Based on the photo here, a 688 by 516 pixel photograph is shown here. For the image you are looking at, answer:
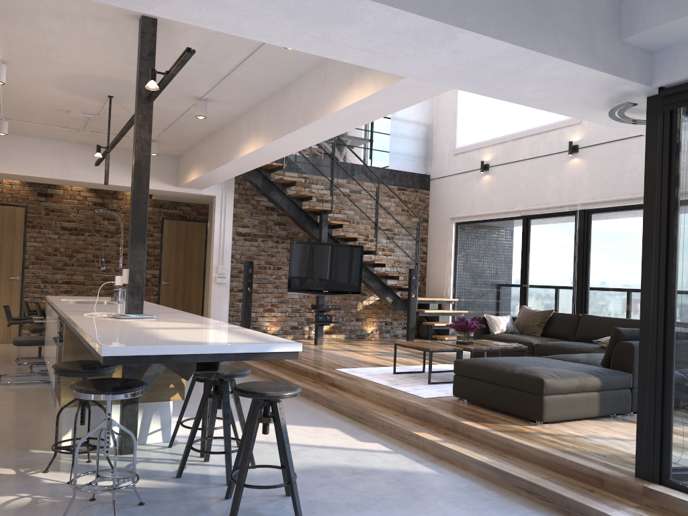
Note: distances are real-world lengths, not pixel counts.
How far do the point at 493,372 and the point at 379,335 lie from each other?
567 cm

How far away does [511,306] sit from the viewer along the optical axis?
9006mm

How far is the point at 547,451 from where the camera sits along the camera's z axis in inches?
142

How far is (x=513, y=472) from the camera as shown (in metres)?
3.50

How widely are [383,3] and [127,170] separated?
22.3 ft

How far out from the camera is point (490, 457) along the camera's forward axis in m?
3.79

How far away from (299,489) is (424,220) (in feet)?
25.9

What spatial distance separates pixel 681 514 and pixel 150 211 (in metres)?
9.03

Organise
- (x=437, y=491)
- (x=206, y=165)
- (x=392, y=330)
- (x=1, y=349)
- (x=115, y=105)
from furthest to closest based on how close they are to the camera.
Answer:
1. (x=392, y=330)
2. (x=1, y=349)
3. (x=206, y=165)
4. (x=115, y=105)
5. (x=437, y=491)

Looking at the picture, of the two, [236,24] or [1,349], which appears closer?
[236,24]

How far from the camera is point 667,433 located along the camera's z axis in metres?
3.07

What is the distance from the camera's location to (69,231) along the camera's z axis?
9.53 m

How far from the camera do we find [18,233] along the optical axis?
9169 millimetres

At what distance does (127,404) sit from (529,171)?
22.2ft

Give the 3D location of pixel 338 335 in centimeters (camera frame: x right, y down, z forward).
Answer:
(-10, 114, 991)

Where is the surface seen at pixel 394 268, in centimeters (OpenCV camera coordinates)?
(89, 2, 1045)

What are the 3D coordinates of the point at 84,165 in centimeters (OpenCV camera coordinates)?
(-349, -137, 802)

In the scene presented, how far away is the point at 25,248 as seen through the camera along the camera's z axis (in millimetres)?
9231

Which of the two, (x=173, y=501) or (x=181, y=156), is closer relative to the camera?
(x=173, y=501)

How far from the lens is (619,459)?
3.52 meters

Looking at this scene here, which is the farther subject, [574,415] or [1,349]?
[1,349]

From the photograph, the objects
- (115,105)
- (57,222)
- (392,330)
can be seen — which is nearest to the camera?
(115,105)

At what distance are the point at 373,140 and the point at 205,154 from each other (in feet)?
12.5
